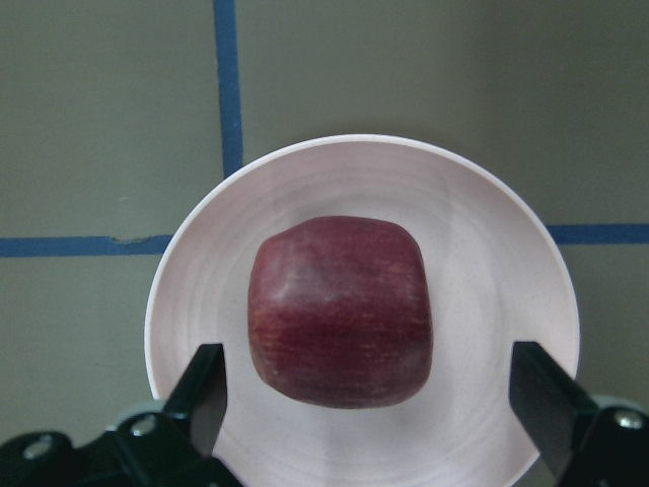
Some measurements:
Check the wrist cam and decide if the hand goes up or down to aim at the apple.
up
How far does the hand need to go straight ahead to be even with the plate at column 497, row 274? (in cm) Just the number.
7.3
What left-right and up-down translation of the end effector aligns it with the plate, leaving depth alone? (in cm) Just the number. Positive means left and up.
-6.6, 0.9
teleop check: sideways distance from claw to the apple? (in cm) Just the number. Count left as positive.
0.9
